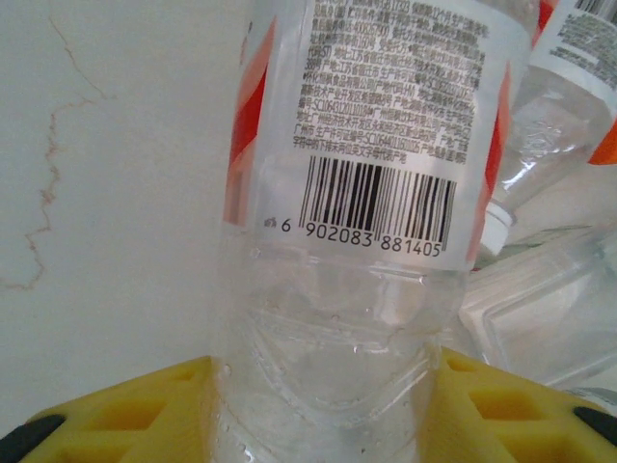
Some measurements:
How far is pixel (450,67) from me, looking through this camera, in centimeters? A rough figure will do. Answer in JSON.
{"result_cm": 7}
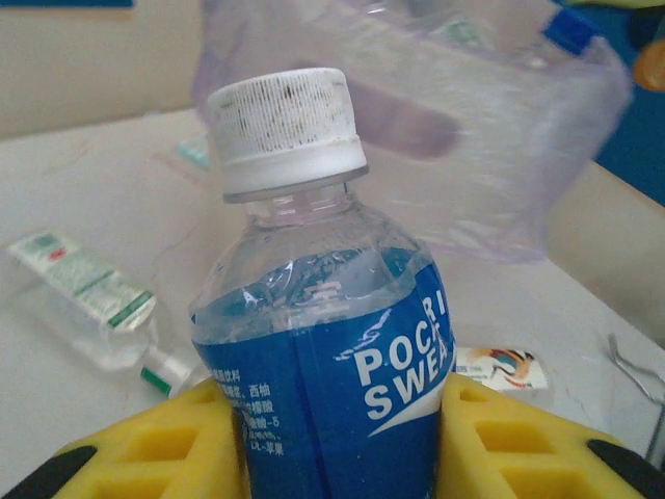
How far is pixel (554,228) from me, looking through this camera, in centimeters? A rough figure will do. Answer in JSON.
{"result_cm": 65}
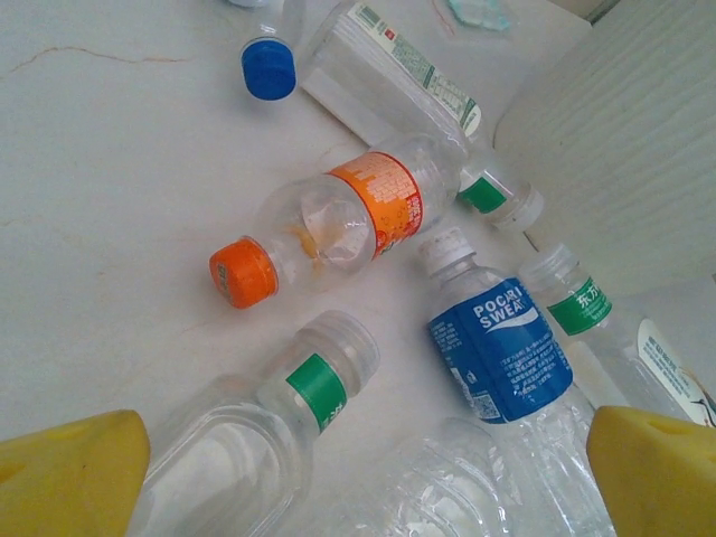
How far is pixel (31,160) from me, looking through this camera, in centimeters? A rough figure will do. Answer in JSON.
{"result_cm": 20}
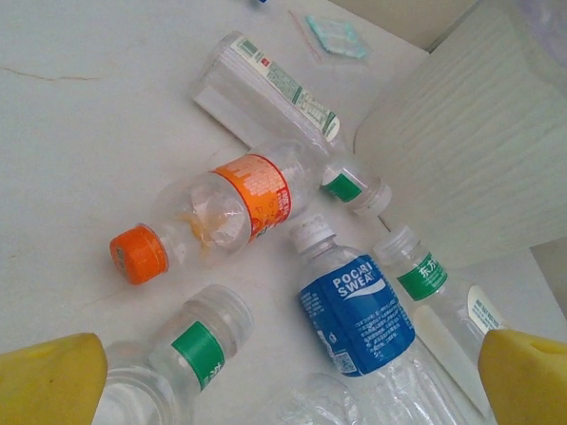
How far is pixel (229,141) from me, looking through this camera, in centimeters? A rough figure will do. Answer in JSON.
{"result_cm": 33}
